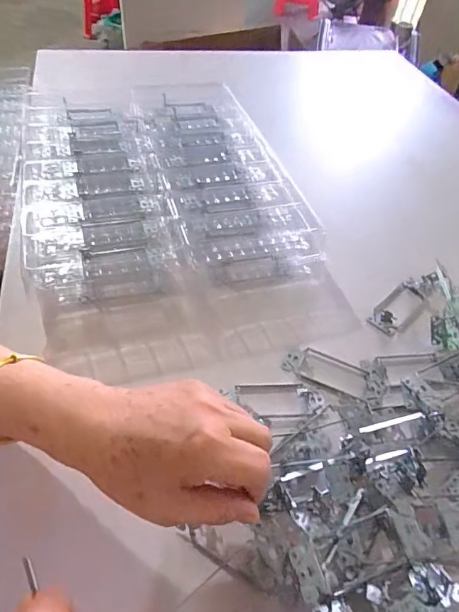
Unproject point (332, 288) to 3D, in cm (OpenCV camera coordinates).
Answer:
(13.1, -2.2, 53.7)

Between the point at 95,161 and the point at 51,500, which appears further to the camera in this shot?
the point at 95,161

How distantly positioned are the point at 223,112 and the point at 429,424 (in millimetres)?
597

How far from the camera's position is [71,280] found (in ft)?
1.526

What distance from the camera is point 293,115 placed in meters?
1.142

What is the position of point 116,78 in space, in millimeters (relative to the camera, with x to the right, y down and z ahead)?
(-275, -556, 1030)

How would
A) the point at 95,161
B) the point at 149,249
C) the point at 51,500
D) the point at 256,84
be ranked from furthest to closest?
the point at 256,84 → the point at 95,161 → the point at 149,249 → the point at 51,500

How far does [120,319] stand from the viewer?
0.474m

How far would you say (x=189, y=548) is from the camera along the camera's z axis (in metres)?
0.335

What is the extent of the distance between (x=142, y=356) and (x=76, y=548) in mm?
181

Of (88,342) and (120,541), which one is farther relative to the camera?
(88,342)

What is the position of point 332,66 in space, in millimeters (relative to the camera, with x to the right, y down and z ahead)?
(251, -586, 1032)

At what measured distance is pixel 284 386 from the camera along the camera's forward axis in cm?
43.0

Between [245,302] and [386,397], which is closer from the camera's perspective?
[386,397]

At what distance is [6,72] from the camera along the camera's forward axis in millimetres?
862

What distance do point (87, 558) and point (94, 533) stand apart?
0.017 meters

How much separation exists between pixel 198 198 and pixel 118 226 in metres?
0.116

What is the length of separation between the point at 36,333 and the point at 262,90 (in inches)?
36.36

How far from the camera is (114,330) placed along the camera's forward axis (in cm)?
46.3

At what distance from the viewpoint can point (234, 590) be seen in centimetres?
31.5

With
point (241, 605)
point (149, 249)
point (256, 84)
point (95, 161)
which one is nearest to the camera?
point (241, 605)

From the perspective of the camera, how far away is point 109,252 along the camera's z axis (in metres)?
0.482

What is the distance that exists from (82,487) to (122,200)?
0.352 metres
